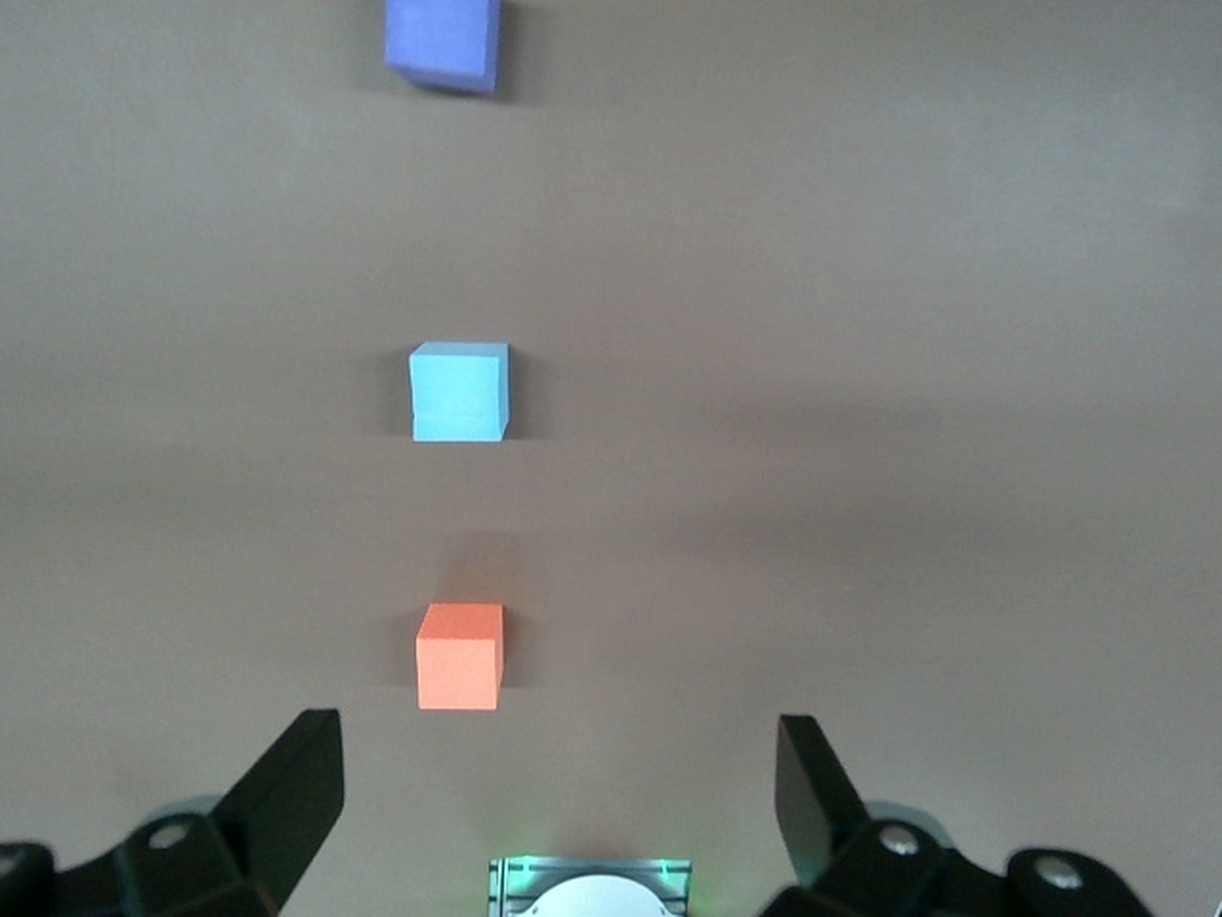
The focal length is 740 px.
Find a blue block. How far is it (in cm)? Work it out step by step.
Pixel: (461, 381)
Endpoints: (411, 391), (506, 391)
Apparent size = 506 − 411 = 95 px
True size ≈ 6.4 cm
Distance = focal length × true size ÷ apparent size = 740 × 6.4 ÷ 95 = 49.9 cm
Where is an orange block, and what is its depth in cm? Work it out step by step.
Pixel: (461, 640)
Endpoints: (460, 604), (460, 709)
Apparent size = 709 − 604 = 105 px
True size ≈ 8.2 cm
Distance = focal length × true size ÷ apparent size = 740 × 8.2 ÷ 105 = 57.8 cm
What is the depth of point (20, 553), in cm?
58.1
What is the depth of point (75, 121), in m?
0.495
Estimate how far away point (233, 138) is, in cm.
50.5
